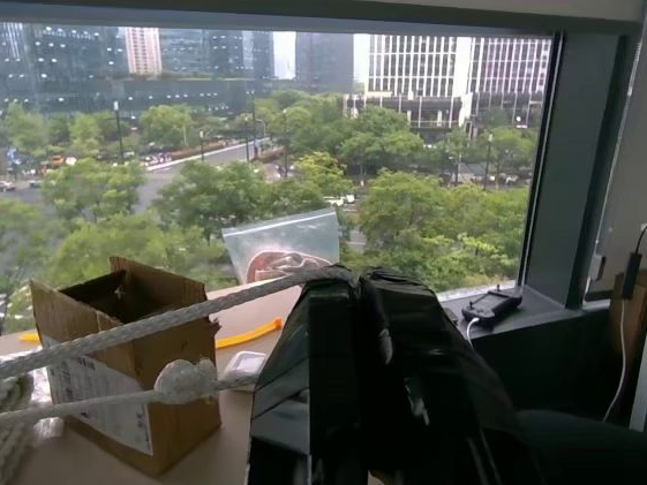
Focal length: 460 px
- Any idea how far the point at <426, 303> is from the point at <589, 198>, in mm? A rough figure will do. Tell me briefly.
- Best guess: 1000 mm.
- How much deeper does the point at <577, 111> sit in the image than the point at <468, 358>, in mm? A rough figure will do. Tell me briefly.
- The point at <577, 111> sits 854 mm further back.
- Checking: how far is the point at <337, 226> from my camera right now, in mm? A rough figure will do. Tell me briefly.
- The camera is 917 mm from the point at <337, 226>.
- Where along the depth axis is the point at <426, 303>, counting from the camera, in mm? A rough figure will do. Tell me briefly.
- 77 mm or so.
